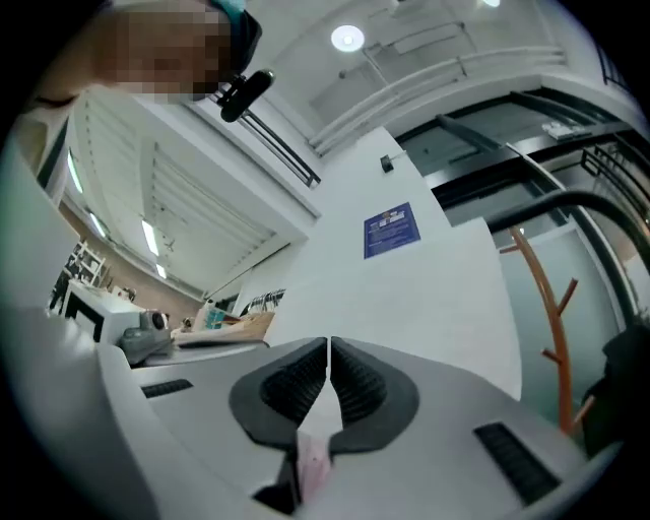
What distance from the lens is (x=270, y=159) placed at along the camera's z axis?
118.2 cm

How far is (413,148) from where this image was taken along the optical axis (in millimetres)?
1904

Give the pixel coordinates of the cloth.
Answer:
(316, 450)

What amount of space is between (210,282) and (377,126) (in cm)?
548.6

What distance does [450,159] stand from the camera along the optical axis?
1338mm

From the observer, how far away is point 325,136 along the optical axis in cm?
253.8

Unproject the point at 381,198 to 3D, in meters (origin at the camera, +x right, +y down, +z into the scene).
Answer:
(0.355, -0.435, 0.987)

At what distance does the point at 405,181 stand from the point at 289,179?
3.256 feet

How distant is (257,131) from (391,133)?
2199mm

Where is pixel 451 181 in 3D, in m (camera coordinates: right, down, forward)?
(0.964, -0.638, 0.950)

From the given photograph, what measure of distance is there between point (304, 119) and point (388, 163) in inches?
104.04

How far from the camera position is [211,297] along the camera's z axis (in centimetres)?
405.4

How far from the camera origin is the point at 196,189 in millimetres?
1358

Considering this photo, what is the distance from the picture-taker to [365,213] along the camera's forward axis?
101.5cm

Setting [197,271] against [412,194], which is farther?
[197,271]

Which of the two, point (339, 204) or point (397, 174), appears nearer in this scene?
point (397, 174)

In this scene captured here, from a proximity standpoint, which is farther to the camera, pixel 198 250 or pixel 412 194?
pixel 198 250

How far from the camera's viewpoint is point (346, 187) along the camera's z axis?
4.845 ft
